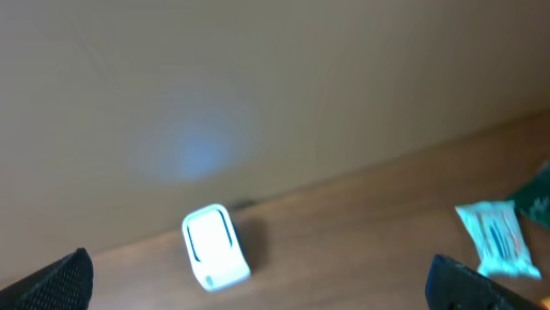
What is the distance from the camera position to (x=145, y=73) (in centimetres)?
47.7

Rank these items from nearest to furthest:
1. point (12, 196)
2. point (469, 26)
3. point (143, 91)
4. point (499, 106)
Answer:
point (143, 91)
point (469, 26)
point (12, 196)
point (499, 106)

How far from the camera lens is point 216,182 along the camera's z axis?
2.199 ft

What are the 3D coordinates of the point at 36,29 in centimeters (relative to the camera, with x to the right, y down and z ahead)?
(-29.1, -15.3, 40.2)

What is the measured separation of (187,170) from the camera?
0.632 m

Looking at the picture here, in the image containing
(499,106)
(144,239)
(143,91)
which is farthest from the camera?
(144,239)

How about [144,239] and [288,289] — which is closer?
[288,289]

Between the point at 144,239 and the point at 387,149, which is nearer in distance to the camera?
the point at 387,149

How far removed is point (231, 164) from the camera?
0.642 metres

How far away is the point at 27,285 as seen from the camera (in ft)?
0.229

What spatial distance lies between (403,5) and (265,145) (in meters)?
0.310

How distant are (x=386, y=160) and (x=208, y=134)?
36.8 centimetres

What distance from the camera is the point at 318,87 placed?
1.822 feet

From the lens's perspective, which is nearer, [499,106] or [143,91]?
[143,91]

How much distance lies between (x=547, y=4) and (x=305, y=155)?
1.442ft

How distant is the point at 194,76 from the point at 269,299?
15.20 inches

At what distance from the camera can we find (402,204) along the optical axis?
2.120 feet

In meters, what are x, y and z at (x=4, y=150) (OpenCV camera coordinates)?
(-0.425, -0.007, 0.521)

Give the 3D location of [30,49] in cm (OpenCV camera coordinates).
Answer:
(-31.0, -13.3, 41.7)

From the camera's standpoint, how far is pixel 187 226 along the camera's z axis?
2.070ft

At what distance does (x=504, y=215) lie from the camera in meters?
0.557

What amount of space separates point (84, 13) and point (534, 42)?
677 mm

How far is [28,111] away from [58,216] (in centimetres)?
25.8
